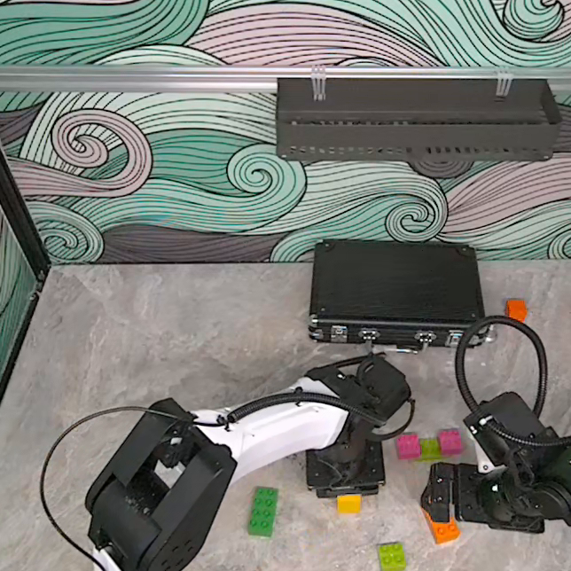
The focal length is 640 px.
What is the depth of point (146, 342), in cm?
112.2
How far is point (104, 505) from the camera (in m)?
0.534
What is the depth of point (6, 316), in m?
1.158
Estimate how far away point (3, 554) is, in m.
0.888
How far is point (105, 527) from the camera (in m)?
0.535
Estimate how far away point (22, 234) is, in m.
1.191
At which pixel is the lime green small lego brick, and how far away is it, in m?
(391, 557), 0.863 m
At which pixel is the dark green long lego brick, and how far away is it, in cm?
(265, 506), 91.1 cm
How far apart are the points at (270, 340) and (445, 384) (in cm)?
30.8
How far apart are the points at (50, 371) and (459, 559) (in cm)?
71.6
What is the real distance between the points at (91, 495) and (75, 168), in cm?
74.3
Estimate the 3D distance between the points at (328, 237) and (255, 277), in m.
0.157
